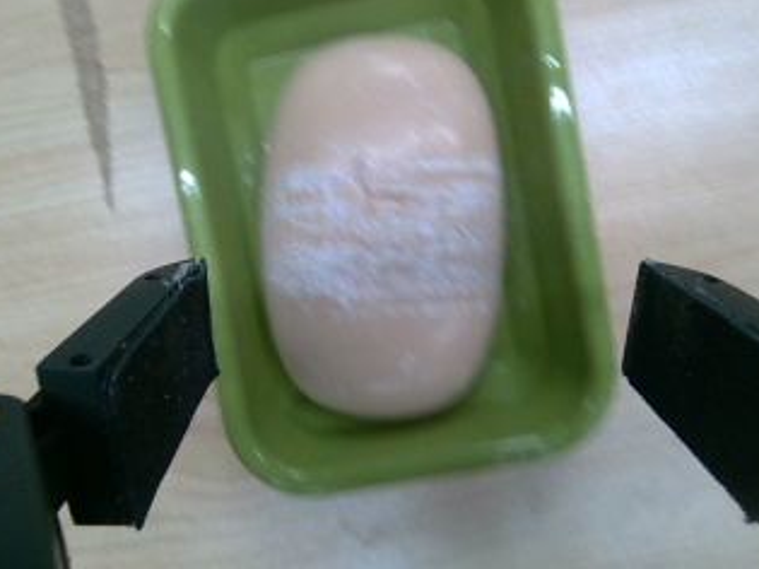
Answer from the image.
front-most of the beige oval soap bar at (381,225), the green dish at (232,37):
the beige oval soap bar
